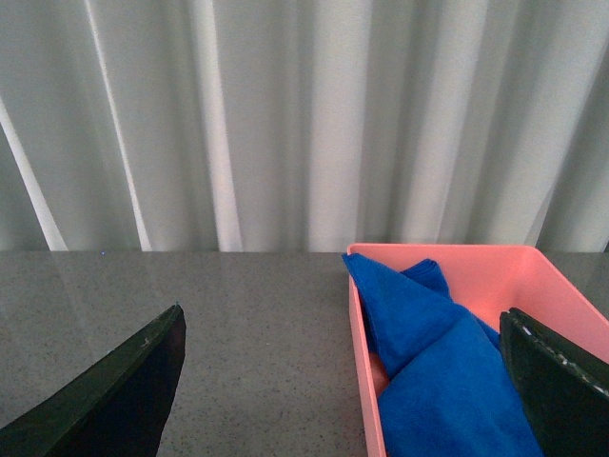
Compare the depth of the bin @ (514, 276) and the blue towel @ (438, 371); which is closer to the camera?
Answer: Looking at the bin @ (514, 276) and the blue towel @ (438, 371), what sits nearer the lens is the blue towel.
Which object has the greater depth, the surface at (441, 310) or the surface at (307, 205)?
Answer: When the surface at (441, 310) and the surface at (307, 205) are compared by camera distance, the farther is the surface at (307, 205).
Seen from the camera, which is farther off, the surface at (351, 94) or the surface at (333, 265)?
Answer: Of the surface at (351, 94) and the surface at (333, 265), the more distant from the viewpoint is the surface at (333, 265).
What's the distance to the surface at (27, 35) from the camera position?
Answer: Along the camera's viewing axis, the surface at (27, 35) is 511 mm out.
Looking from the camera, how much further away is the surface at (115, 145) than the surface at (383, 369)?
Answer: Taking the surface at (383, 369) as the reference, the surface at (115, 145) is farther away by 121 mm.
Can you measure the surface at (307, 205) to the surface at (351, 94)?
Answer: In the real scene, the surface at (307, 205) and the surface at (351, 94) are separated by 196 mm, point to point.
